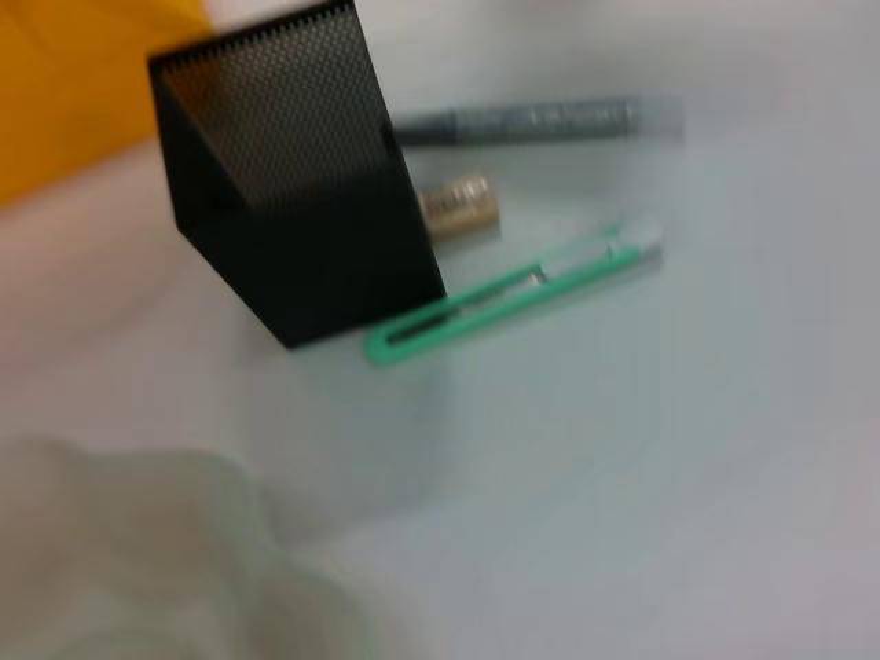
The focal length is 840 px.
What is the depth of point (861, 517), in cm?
30.0
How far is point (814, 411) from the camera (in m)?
0.316
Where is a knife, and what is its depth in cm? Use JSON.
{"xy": [516, 293], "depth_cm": 35.4}
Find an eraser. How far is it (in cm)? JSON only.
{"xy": [457, 204], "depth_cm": 36.4}
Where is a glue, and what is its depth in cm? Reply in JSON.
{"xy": [542, 121], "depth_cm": 38.3}
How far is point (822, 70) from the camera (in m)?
0.372
